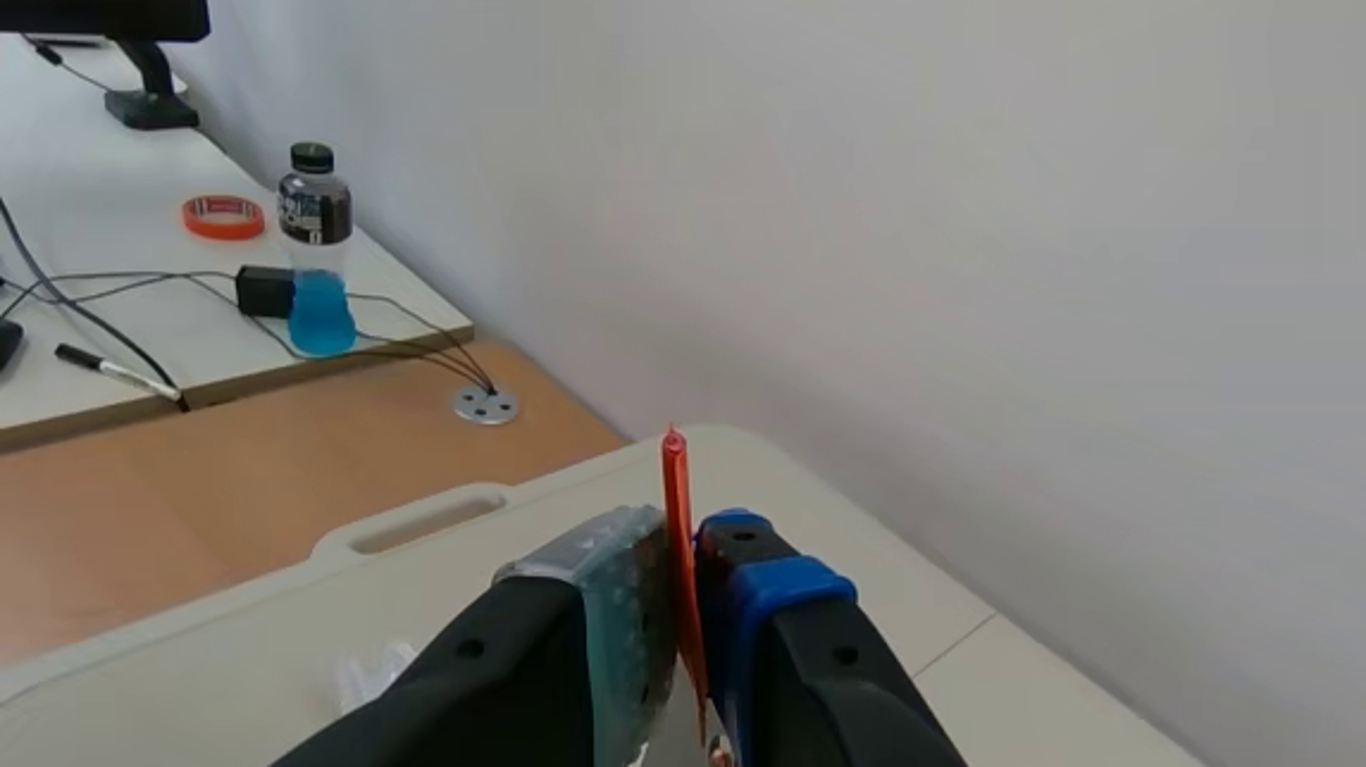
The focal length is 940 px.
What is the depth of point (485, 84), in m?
1.016
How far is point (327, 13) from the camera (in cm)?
116.6
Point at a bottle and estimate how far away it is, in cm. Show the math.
Location: (315, 196)
Edges: (313, 143), (321, 355)
Apparent span = √((321 − 313)² + (355 − 143)²) = 212 px
Actual span ≈ 22.7 cm
Depth = focal length × actual span / apparent span = 940 × 22.7 / 212 = 100.7 cm
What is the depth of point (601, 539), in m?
0.115
